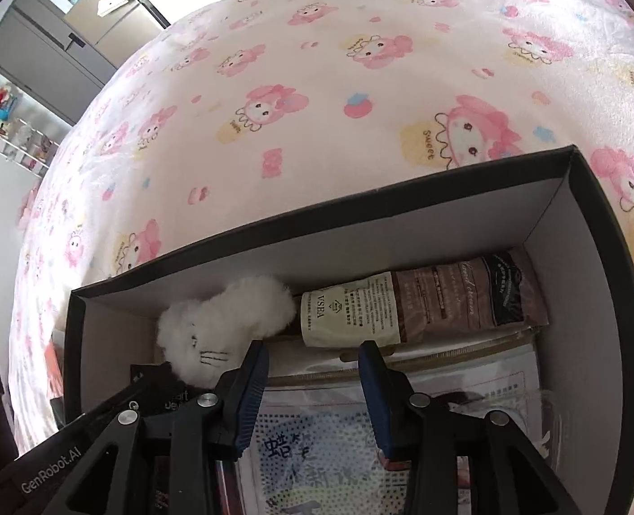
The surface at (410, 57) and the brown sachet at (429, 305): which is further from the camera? The surface at (410, 57)
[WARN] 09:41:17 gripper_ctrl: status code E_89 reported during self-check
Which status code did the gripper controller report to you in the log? The gripper controller reported status code E_89.
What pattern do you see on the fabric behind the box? It has a repeating print of pink-hooded cartoon characters with small pink and blue shapes.
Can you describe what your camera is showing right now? My black gripper is over an open, dark-rimmed box holding a fluffy white item, a brown package and a zipped pouch, with pink-patterned fabric behind it.
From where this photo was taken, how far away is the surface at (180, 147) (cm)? 28.8 centimeters
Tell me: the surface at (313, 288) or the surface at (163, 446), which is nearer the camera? The surface at (163, 446)
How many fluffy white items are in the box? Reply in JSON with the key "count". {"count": 1}
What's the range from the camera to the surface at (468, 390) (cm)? 10.0 centimeters
